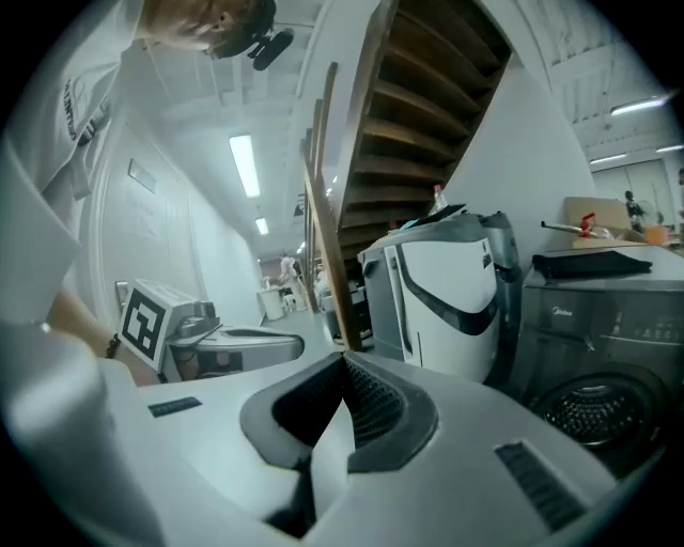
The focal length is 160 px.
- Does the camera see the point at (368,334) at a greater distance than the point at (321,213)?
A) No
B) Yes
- B
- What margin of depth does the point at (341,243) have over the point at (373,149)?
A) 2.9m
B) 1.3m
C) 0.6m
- C
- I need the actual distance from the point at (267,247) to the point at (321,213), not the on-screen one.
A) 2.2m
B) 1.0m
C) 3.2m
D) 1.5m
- C
